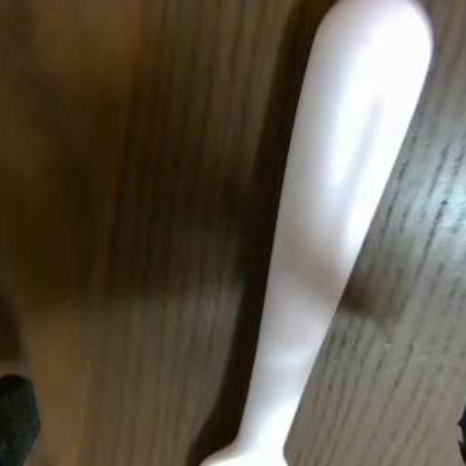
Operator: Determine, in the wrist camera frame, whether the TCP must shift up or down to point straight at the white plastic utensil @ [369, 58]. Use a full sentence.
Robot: Judging by the wrist camera, the tool tip reaches alignment with the white plastic utensil @ [369, 58] by moving up.
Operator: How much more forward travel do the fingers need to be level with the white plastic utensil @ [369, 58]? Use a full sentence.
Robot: The forward offset of the white plastic utensil @ [369, 58] from the gripper's fingertips along the gripper's axis is 0.016 metres.
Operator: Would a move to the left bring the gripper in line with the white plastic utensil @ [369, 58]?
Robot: no
